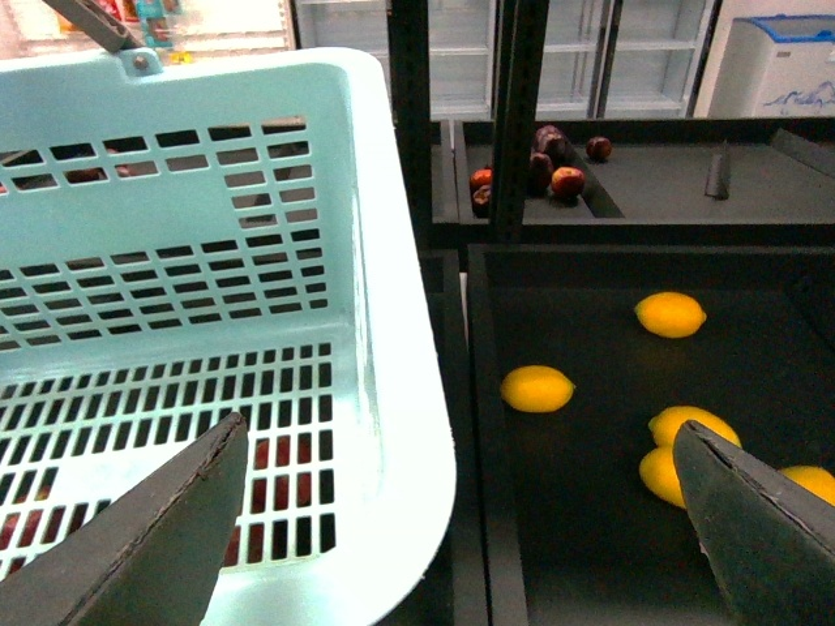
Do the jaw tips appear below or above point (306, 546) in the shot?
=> above
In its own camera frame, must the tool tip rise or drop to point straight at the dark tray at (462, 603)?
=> down
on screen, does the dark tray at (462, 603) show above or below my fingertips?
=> below
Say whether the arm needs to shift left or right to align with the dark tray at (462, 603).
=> right
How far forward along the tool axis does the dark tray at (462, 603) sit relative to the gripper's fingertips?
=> about 6.2 inches
